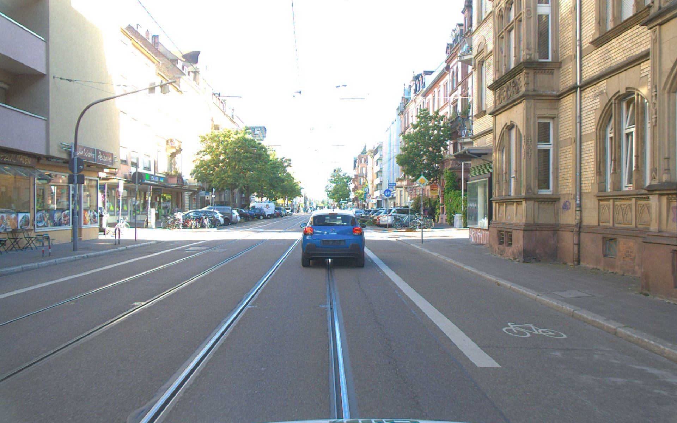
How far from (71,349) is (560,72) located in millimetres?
14651

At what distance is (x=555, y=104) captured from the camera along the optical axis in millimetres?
16499

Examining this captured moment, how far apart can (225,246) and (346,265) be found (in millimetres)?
9691

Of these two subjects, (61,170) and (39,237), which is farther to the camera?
(61,170)

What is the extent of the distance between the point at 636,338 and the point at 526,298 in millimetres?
3310

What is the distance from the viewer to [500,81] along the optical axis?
18.5 m

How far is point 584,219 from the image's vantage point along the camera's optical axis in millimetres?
15209

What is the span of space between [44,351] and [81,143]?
1971cm

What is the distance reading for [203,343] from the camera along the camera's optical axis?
6.68 meters

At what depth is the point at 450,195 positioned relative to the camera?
47.2 metres

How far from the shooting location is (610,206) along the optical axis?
45.5 feet

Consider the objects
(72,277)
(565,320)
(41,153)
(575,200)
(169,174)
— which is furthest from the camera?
(169,174)

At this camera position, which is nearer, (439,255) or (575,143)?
(575,143)

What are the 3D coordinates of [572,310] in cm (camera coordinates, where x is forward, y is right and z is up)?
(906, 364, -155)

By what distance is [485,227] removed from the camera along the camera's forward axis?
2383cm

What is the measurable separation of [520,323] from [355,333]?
2.49m

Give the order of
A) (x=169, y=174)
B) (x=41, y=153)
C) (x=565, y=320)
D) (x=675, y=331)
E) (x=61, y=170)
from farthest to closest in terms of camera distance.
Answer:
1. (x=169, y=174)
2. (x=61, y=170)
3. (x=41, y=153)
4. (x=565, y=320)
5. (x=675, y=331)

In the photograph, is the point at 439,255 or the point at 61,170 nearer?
the point at 439,255

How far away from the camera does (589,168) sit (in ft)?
48.9

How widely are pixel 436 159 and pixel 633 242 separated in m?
39.9

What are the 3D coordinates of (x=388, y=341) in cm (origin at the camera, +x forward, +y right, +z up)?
(669, 52, -149)

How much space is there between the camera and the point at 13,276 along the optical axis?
14.3m

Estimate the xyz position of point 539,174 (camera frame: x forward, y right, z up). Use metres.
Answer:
(16.59, 5.69, 0.93)
